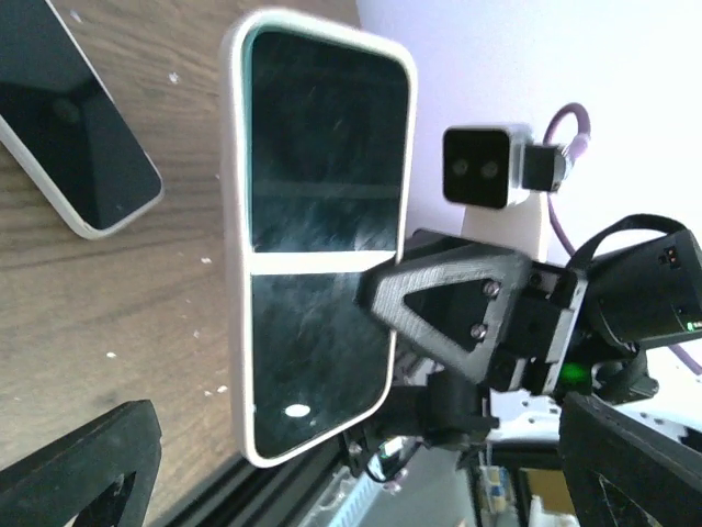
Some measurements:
In image terms, is the phone @ (64, 131) left of the end effector? Answer yes or no.
Yes.

If the gripper moves 100 mm in the direction it points, is it still short of the phone @ (64, 131), or not? Answer yes or no.
Yes.

